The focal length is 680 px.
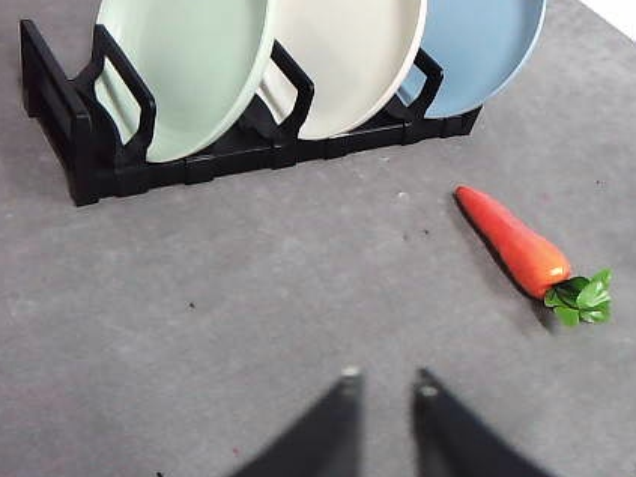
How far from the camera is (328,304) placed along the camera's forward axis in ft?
1.622

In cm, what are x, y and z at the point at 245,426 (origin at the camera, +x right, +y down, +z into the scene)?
(-4.3, 11.3, 41.4)

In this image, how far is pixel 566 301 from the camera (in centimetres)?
52.1

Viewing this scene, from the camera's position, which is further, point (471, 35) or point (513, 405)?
point (471, 35)

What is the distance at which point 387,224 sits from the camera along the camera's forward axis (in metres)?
0.573

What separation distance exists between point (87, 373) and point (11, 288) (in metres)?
0.079

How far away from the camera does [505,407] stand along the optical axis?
0.467 m

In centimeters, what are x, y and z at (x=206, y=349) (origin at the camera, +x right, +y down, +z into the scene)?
(-7.1, 7.2, 44.7)

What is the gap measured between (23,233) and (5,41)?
0.759 ft

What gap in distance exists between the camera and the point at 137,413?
15.98 inches

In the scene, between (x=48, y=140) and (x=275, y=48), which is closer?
(x=48, y=140)

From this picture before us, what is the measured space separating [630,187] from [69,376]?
586 mm

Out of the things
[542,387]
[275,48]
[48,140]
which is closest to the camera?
[542,387]

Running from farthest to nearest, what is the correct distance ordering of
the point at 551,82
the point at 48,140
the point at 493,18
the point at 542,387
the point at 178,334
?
1. the point at 551,82
2. the point at 493,18
3. the point at 48,140
4. the point at 542,387
5. the point at 178,334

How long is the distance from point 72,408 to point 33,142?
23.4cm

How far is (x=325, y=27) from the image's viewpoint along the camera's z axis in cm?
61.2

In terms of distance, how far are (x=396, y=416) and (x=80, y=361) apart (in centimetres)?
19.6

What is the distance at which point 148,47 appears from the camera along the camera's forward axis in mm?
558

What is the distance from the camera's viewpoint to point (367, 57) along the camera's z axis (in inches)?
22.73

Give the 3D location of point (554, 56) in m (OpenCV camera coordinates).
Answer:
(0.316, -0.244, 0.896)

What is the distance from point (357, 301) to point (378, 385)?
72 millimetres

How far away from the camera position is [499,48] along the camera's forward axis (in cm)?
64.5

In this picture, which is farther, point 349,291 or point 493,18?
point 493,18
